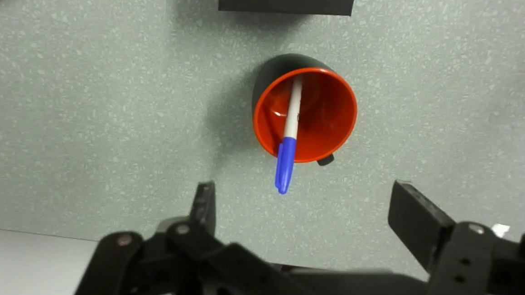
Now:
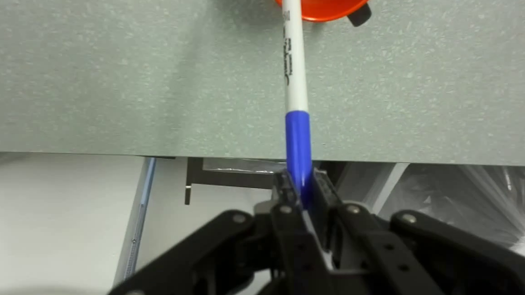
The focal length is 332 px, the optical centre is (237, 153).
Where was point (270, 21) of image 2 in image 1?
[251, 143]
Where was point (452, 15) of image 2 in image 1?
[400, 158]
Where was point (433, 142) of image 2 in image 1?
[386, 258]
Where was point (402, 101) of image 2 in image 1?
[359, 220]
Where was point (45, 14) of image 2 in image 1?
[51, 113]
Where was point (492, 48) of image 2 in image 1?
[432, 186]
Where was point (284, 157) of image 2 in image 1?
hidden
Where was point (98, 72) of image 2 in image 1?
[89, 165]
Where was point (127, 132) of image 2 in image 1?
[103, 221]
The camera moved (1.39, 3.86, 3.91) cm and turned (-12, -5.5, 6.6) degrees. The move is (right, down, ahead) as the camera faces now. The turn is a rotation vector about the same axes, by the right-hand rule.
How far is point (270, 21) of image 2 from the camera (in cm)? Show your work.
In image 1: (251, 143)
Lens distortion: small
Without the rotation = (251, 143) rotated by (12, 5.5, -6.6) degrees = (279, 68)
Shift in y = 68 - 21 = 47 px
Pixels from centre = 68 - 153 = -85 px
Depth = (focal length × move down - pixels from centre × move ahead) / shift = (332 × 3.86 - (-85) × 3.91) / 47 = (1281.52 - (-332.35)) / 47 = 1613.87 / 47 = 34.3 cm
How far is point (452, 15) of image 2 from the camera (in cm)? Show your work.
In image 1: (400, 158)
Lens distortion: small
Without the rotation = (400, 158) rotated by (12, 5.5, -6.6) degrees = (442, 64)
Shift in y = 64 - 15 = 49 px
Pixels from centre = 64 - 153 = -89 px
Depth = (focal length × move down - pixels from centre × move ahead) / shift = (332 × 3.86 - (-89) × 3.91) / 49 = (1281.52 - (-347.99)) / 49 = 1629.51 / 49 = 33.3 cm
